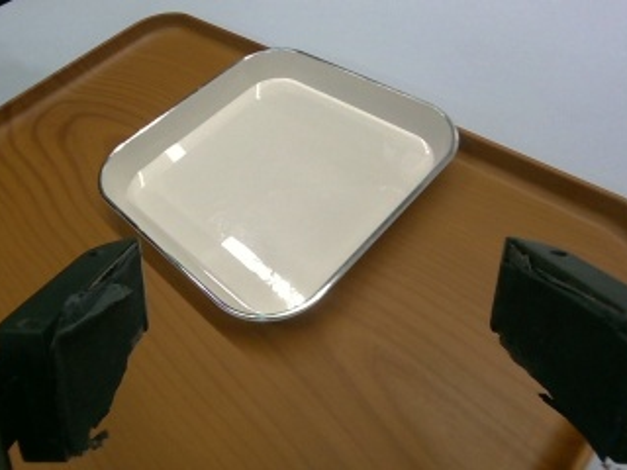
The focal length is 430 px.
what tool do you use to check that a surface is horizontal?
a spirit level

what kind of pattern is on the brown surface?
It has a wood grain pattern with curved, darker streaks.

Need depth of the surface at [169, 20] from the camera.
~33.6 cm

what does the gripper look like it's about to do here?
possibly pick up or handle a tray

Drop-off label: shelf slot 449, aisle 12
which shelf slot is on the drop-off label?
slot 449

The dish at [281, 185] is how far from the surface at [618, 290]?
~17.4 cm

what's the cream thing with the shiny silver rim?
It's a shallow, empty rectangular tray with rounded corners.

